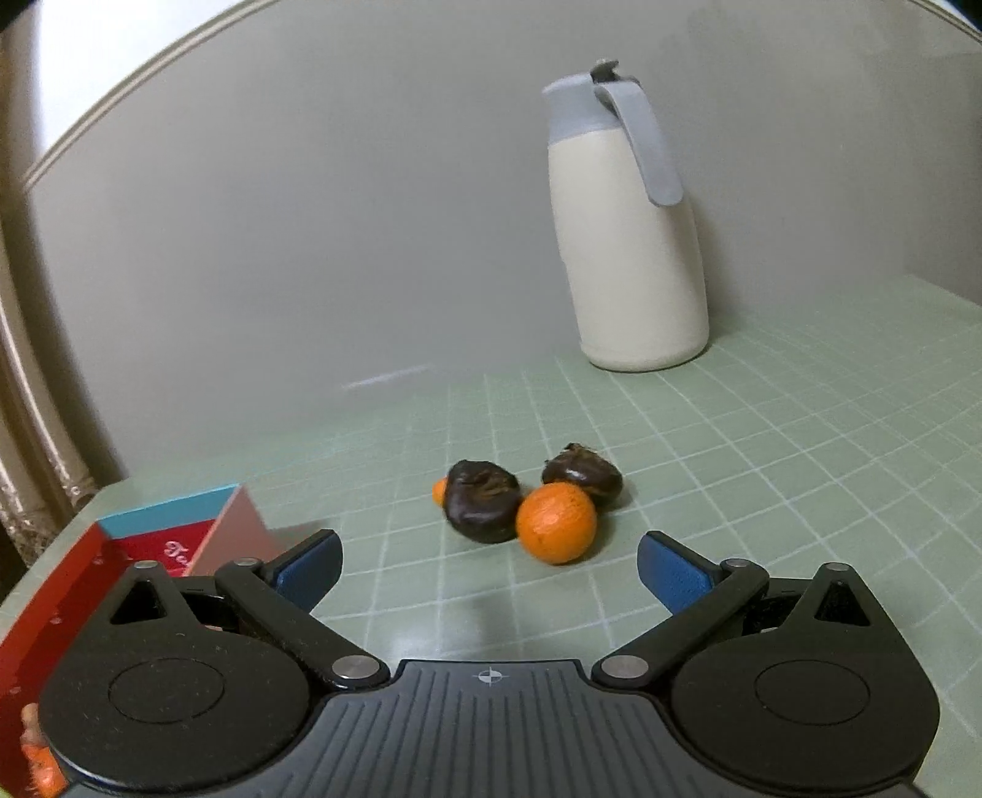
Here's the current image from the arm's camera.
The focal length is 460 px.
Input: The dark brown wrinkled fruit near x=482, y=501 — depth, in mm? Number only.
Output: 241
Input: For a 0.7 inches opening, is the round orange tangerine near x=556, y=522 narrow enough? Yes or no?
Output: no
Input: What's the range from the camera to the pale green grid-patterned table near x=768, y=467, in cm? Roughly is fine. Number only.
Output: 23
